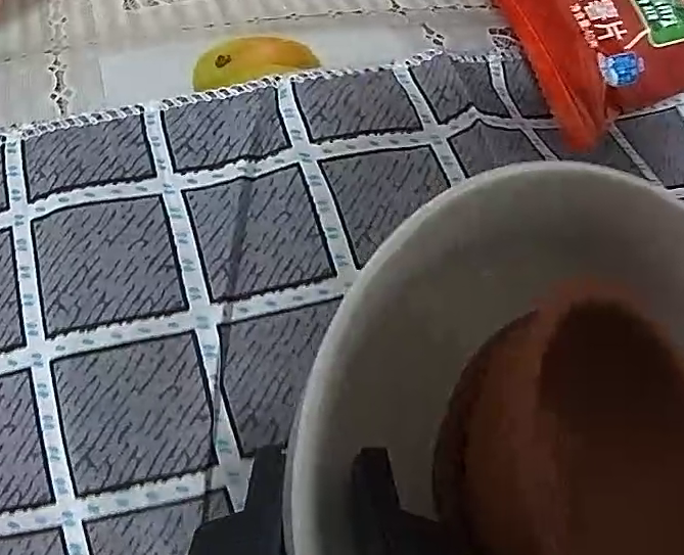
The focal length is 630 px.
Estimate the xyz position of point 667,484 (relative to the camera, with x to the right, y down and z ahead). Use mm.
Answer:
(68, 42, 114)

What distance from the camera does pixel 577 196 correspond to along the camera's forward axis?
120mm

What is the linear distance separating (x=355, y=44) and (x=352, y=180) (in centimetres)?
5.5

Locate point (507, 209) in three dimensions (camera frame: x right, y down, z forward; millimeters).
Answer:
(31, -13, 116)

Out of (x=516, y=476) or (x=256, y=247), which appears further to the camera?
(x=256, y=247)

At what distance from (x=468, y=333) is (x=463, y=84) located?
106 mm

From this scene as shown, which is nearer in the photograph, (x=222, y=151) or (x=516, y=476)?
(x=516, y=476)

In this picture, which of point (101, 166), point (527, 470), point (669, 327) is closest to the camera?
point (527, 470)

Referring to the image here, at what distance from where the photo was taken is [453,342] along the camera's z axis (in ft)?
0.403

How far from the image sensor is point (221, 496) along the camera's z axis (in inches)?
5.37

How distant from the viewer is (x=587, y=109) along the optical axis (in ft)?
0.578

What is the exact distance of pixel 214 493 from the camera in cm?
13.6

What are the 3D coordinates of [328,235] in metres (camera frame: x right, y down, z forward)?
(-0.004, -0.011, 0.167)

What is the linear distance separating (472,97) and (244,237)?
0.091 metres

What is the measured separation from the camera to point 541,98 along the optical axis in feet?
0.676

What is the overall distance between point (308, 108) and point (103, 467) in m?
0.114

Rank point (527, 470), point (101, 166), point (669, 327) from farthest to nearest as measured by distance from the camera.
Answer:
point (101, 166)
point (669, 327)
point (527, 470)

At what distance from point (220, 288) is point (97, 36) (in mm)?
107

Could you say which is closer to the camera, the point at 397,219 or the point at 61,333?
the point at 61,333

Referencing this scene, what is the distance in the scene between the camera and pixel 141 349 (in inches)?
5.76

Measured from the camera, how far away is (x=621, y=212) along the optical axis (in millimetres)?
123

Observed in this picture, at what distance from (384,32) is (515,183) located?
11.6 centimetres

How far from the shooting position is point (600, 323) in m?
0.110
